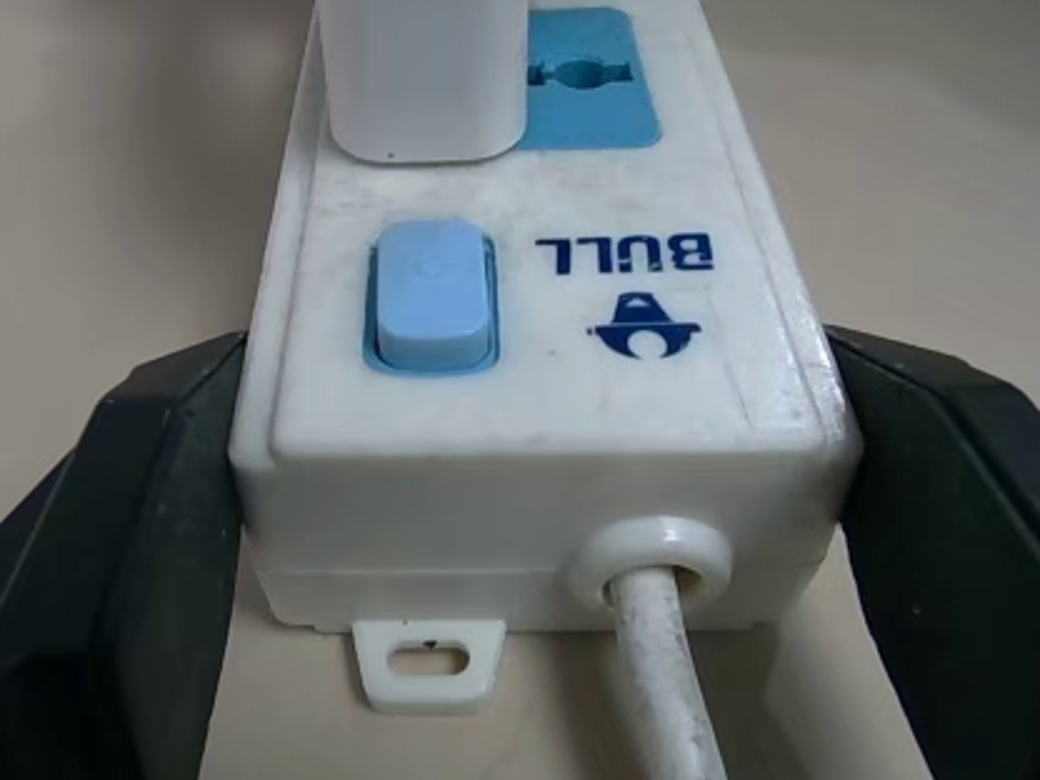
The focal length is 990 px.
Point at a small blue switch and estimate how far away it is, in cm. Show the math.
Pixel: (431, 283)
Endpoints: (371, 297), (493, 297)
Span in pixels = 493 - 371 = 122 px
Actual span ~ 1.1 cm
Distance = focal length * actual span / span in pixels = 990 * 1.1 / 122 = 8.9 cm
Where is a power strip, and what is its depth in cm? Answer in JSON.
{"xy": [543, 371], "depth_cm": 9.1}
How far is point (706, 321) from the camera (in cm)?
9.5
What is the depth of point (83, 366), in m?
0.136
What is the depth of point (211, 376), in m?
0.088
